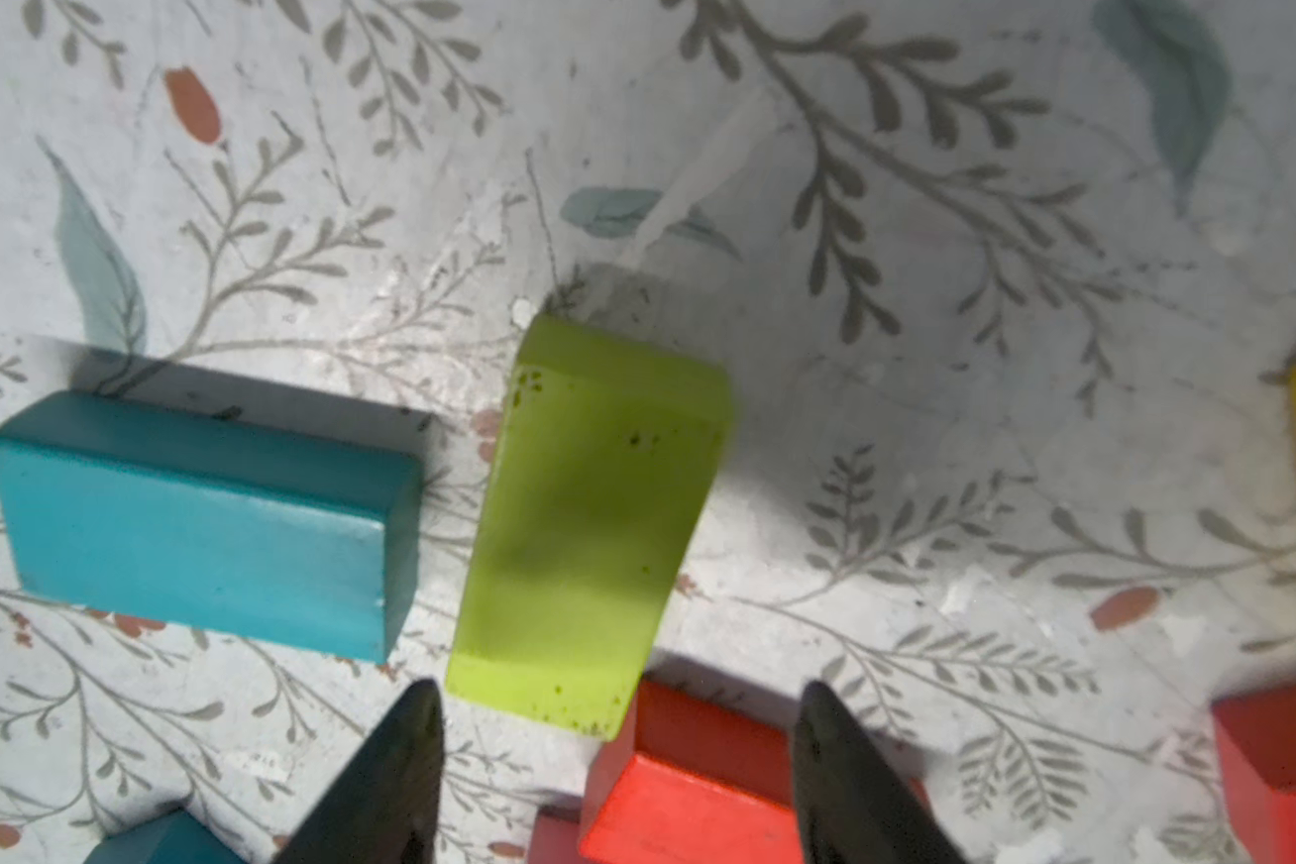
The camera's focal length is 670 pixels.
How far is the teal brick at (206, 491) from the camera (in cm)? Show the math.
Real size: about 3.1 cm
Edge pixels: (181, 623), (221, 421)
Size in the image = sqrt((221 - 181)^2 + (623 - 421)^2) = 206 px
Distance from the camera = focal length * real size / size in the image = 670 * 3.1 / 206 = 10.1 cm
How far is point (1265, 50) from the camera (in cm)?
7.7
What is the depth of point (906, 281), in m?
0.09
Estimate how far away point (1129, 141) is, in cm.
8.2
